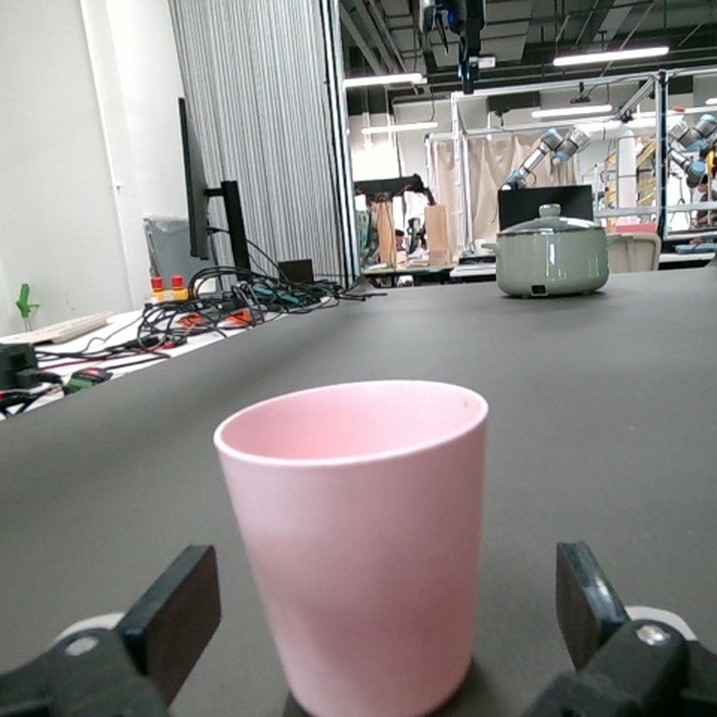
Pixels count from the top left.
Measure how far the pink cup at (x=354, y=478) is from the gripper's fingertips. about 0.053 m
